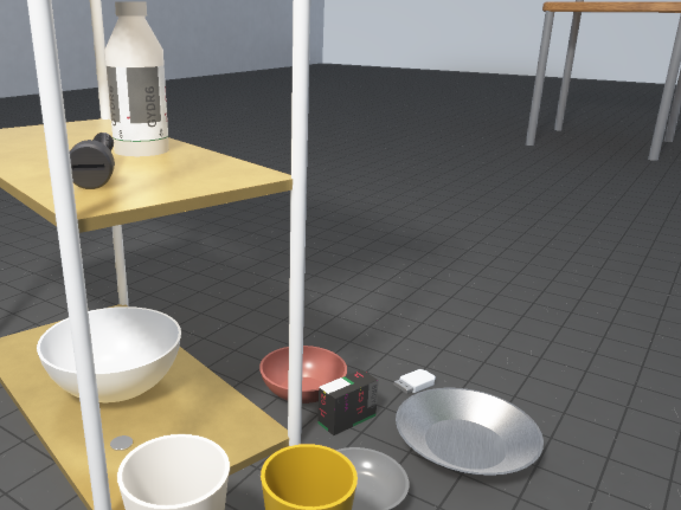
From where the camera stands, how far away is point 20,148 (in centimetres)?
65.0

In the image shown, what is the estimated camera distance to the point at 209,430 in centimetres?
66.6

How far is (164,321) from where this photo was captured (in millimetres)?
772

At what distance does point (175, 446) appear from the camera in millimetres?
503

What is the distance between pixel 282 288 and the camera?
3.435 ft

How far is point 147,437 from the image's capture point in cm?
64.8

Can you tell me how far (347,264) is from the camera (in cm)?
115.8

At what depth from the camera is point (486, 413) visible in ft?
2.37

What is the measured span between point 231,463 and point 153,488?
0.416 feet

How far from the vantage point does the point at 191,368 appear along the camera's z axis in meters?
0.78

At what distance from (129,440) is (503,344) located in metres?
0.52

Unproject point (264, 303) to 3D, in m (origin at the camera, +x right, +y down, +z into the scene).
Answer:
(-0.119, 0.077, 0.989)

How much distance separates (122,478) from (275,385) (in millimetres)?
270

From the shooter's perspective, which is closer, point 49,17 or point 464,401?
point 49,17

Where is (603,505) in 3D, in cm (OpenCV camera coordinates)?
(24.4, 23.5, 61.4)

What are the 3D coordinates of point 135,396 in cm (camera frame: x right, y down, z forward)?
(-23.7, 16.5, 71.4)

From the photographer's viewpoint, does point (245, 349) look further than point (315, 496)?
Yes

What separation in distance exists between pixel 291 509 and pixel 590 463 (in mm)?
369

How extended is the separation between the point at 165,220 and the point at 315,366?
2.286 ft

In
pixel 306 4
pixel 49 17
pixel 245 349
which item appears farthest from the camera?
pixel 245 349

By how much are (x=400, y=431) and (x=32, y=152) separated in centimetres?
48.0

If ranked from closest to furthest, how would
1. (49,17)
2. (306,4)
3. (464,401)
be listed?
1. (49,17)
2. (306,4)
3. (464,401)

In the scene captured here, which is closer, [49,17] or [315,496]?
[49,17]
